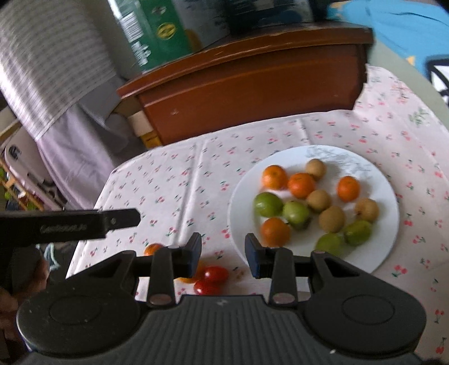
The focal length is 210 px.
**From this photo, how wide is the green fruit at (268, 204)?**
Close to 3 centimeters.

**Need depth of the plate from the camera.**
Somewhere near 24 centimeters.

